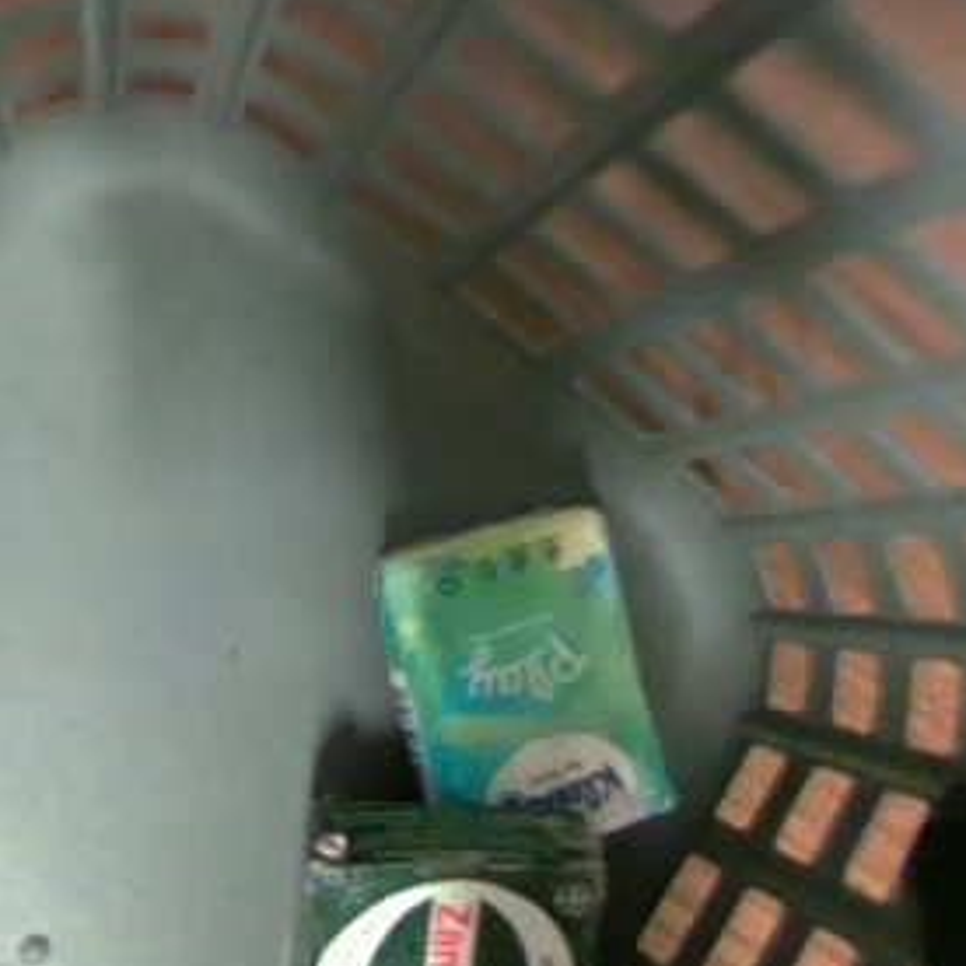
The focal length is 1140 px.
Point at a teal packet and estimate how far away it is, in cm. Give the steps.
Position in the image: (505, 635)
Edge pixels: (478, 528), (551, 810)
Span in the image = √((551 - 478)² + (810 - 528)²) = 291 px
Physical span ≈ 6.7 cm
Depth = focal length × physical span / span in the image = 1140 × 6.7 / 291 = 26.2 cm
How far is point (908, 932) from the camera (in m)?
0.216
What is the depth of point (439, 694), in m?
0.259
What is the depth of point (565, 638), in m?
0.263
